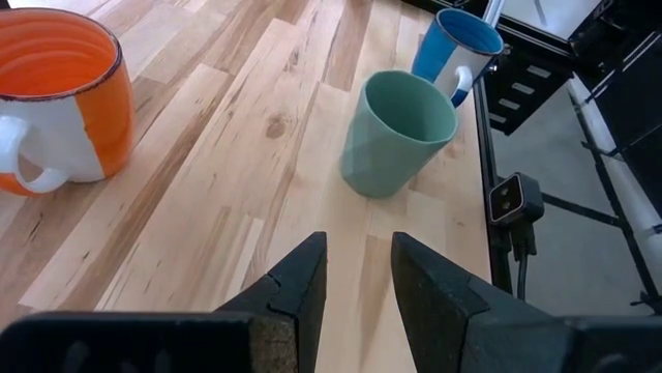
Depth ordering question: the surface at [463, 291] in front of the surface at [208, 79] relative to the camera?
Yep.
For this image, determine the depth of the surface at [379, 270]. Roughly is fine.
302 millimetres.
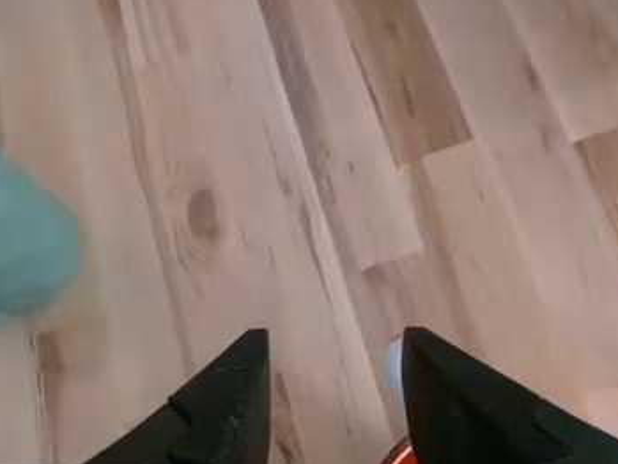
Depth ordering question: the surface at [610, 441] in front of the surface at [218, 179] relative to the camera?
Yep.
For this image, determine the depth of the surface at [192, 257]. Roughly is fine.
318 millimetres.
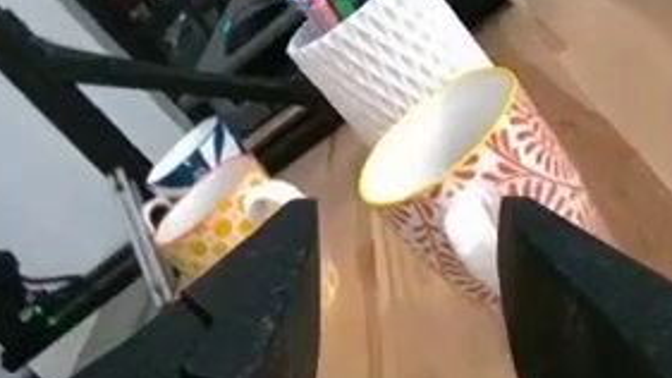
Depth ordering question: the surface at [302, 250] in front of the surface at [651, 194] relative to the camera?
Yep.
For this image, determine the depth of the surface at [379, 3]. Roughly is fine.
535 millimetres.
